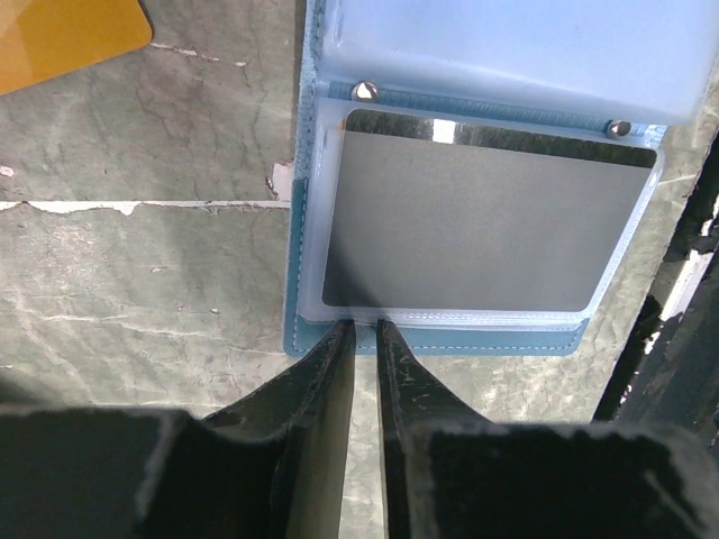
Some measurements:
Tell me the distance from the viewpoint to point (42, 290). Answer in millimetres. 130
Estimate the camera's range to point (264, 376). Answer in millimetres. 159
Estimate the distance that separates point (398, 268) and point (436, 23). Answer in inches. 2.4
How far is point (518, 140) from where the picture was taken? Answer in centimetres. 11.7
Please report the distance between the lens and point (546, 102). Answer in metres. 0.118
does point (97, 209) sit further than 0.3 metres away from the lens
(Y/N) N
